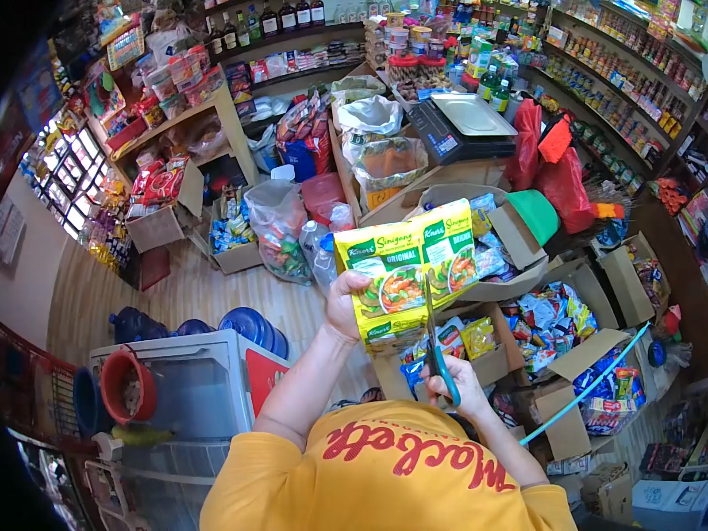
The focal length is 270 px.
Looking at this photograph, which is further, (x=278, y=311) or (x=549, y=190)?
(x=278, y=311)

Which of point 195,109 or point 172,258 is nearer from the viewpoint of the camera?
point 195,109

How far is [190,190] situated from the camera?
1.232 m

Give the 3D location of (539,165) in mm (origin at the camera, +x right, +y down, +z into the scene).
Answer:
(652, -365, 758)

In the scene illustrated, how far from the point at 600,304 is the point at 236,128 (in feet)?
7.710

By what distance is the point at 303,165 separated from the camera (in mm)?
1586

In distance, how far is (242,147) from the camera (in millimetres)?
1559

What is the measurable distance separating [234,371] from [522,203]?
103.8 centimetres

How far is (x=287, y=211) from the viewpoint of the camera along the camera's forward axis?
4.342 ft

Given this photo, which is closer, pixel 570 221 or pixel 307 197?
pixel 570 221

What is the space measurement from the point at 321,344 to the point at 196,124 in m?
1.746

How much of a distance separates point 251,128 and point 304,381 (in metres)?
1.828

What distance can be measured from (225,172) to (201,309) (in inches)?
35.69

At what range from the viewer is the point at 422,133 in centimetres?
89.4

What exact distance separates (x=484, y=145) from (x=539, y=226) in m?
0.337

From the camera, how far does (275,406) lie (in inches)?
13.42

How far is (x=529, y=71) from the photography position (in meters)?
1.589

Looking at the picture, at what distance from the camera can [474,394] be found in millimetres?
310

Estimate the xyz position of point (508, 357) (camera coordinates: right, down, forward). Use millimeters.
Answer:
(600, 372, 901)

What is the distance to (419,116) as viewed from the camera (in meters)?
0.908

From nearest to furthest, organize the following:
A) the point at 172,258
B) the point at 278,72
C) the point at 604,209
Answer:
the point at 604,209
the point at 278,72
the point at 172,258

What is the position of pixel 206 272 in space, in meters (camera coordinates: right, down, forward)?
(-1.010, 0.046, 1.651)

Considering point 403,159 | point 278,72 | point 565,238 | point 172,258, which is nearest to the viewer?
point 565,238
